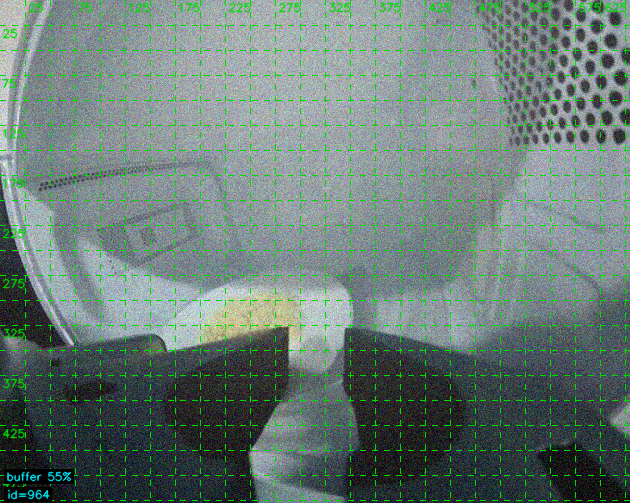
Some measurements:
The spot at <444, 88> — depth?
Looks like 79 mm.

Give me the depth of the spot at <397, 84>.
Somewhere near 132 mm.

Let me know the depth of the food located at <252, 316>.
It's 160 mm away.

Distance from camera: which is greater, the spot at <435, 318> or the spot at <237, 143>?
My answer is the spot at <237, 143>.

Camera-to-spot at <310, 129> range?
The spot at <310, 129> sits about 242 mm away.

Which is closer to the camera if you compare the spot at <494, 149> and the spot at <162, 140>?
Should be the spot at <494, 149>.

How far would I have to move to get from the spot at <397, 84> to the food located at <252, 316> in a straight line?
I'd say 231 mm.

